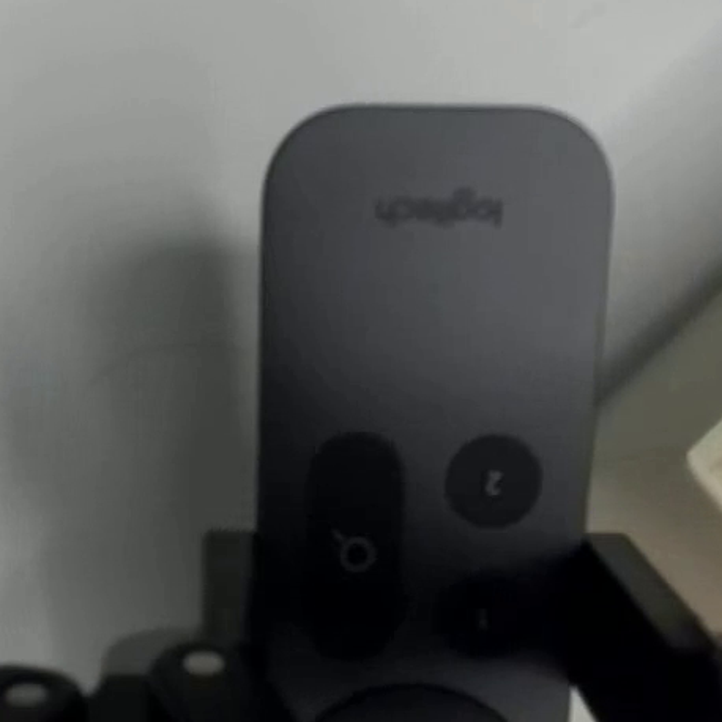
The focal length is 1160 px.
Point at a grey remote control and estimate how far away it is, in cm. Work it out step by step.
Location: (437, 204)
Endpoints: (258, 474), (585, 492)
Apparent span = √((585 − 258)² + (492 − 474)²) = 327 px
Actual span ≈ 4.5 cm
Distance from the camera = focal length × actual span / apparent span = 1160 × 4.5 / 327 = 16.0 cm
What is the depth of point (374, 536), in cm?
16.1
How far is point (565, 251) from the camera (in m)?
0.15
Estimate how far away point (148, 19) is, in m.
0.23
